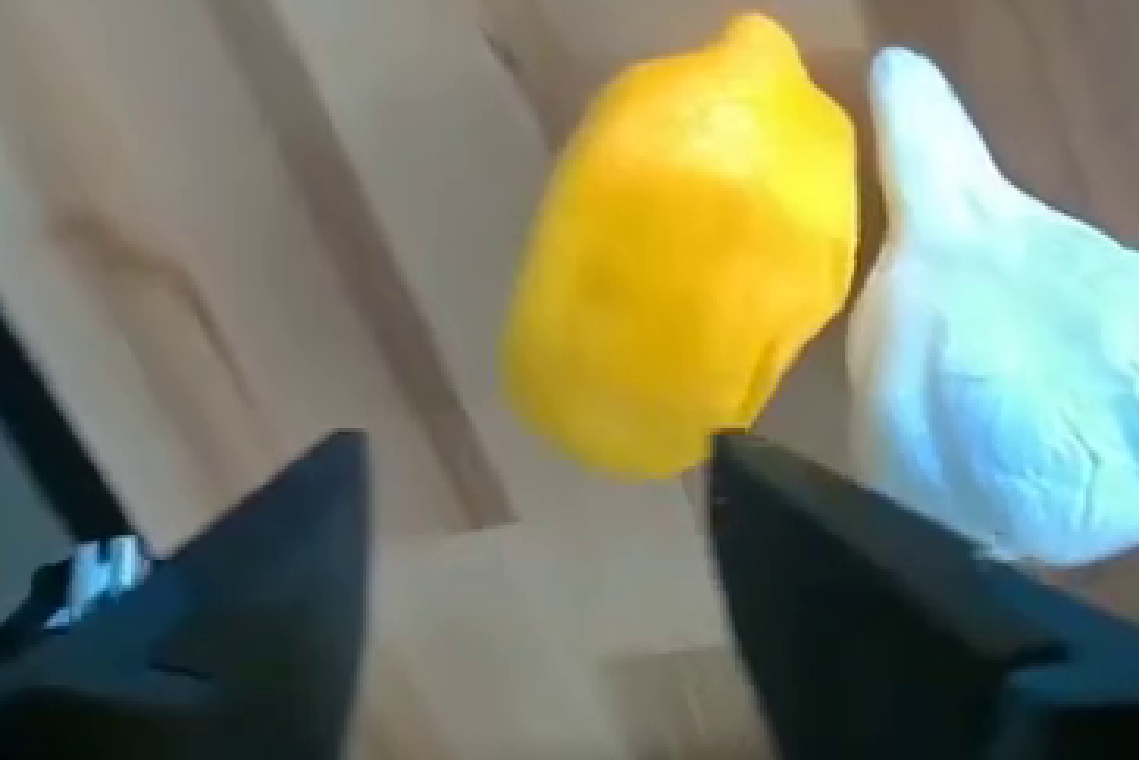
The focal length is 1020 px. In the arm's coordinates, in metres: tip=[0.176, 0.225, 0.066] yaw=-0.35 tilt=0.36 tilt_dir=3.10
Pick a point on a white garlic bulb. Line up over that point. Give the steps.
White garlic bulb: at (1071, 364)
Spot straight below the gripper: (620, 347)
Gap right in the picture ≈ 0.051 m
Gap up in the picture ≈ 0.009 m
Picture right, in the arm's axes = (cos(yaw), sin(yaw)) = (cos(-0.35), sin(-0.35)) = (0.939, -0.343)
Picture up, in the arm's axes = (-sin(yaw), cos(yaw)) = (0.343, 0.939)
Move = gap right · picture right + gap up · picture up = 0.051 · (0.939, -0.343) + 0.009 · (0.343, 0.939) = (0.051, -0.009) m
Goal = tip + move = (0.176, 0.225) + (0.051, -0.009) = (0.227, 0.216) m
Distance to move = √(0.051² + (-0.009)²) = 0.052 m
Lined up to begin with (within 0.02 m)? 0.052 ≥ 0.02, so no
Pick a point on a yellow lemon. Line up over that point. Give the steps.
Yellow lemon: at (686, 251)
Spot straight below the gripper: (620, 347)
Gap right in the picture ≈ 0.008 m
Gap up in the picture ≈ 0.014 m
Picture right, in the arm's axes = (cos(yaw), sin(yaw)) = (cos(-0.35), sin(-0.35)) = (0.939, -0.343)
Picture up, in the arm's axes = (-sin(yaw), cos(yaw)) = (0.343, 0.939)
Move = gap right · picture right + gap up · picture up = 0.008 · (0.939, -0.343) + 0.014 · (0.343, 0.939) = (0.012, 0.010) m
Goal = tip + move = (0.176, 0.225) + (0.012, 0.010) = (0.188, 0.235) m
Distance to move = √(0.012² + 0.010²) = 0.016 m
Lined up to begin with (within 0.02 m)? 0.016 < 0.02, so yes
